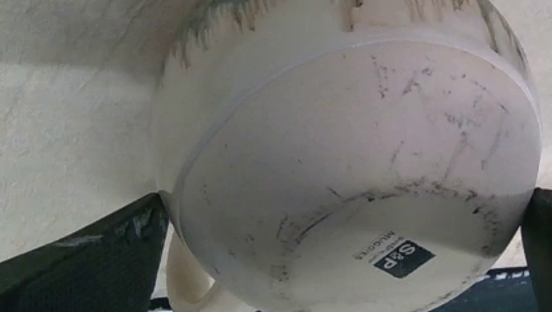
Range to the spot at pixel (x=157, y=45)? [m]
About 0.182 meters

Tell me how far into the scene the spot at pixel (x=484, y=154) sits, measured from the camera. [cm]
About 11.7 centimeters

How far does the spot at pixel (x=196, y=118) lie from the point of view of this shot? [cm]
About 11.9 centimeters

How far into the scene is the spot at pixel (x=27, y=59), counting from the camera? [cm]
About 17.3 centimeters

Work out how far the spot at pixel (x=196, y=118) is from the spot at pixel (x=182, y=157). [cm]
About 0.8 centimeters

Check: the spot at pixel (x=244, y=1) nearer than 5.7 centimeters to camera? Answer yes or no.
No

